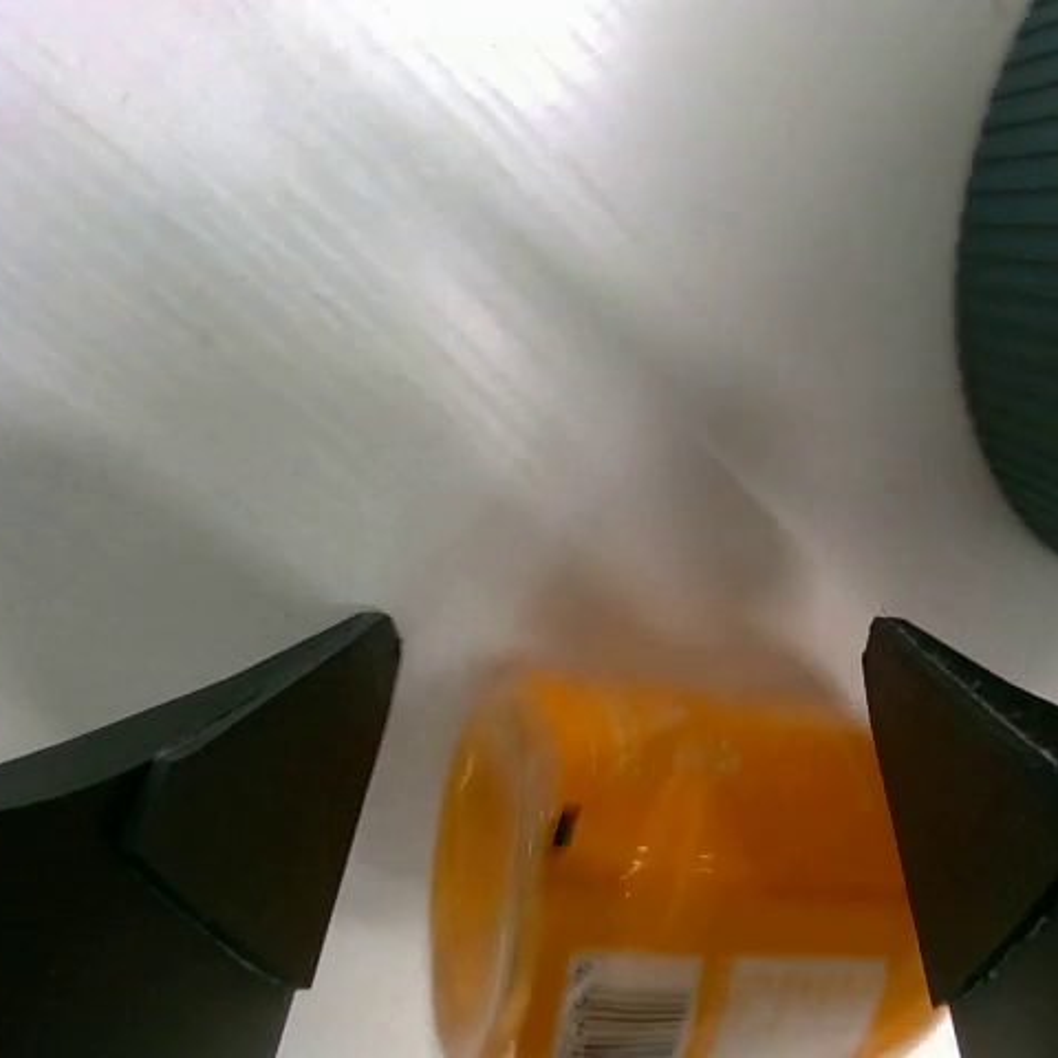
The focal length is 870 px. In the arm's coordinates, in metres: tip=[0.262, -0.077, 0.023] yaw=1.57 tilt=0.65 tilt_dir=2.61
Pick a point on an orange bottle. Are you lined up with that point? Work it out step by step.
Orange bottle: at (673, 860)
Going straight down, the gripper lands at: (601, 604)
Gap right in the image ≈ -0.007 m, after correcting for the viewing angle (in raw pixels, the point is right of the landing spot)
Gap up in the image ≈ -0.013 m
Image right, in the arm's axes = (cos(yaw), sin(yaw)) = (cos(1.57), sin(1.57)) = (0.001, 1.000)
Image up, in the arm's axes = (-sin(yaw), cos(yaw)) = (-1.000, 0.001)
Move = gap right × image right + gap up × image up = -0.007 × (0.001, 1.000) + (-0.013) × (-1.000, 0.001) = (0.013, -0.007) m
New position = tip + move = (0.262, -0.077) + (0.013, -0.007) = (0.275, -0.084) m
Length of the move = √(0.013² + (-0.007)²) = 0.015 m
Lined up (within 0.02 m)? 0.015 < 0.02, so yes
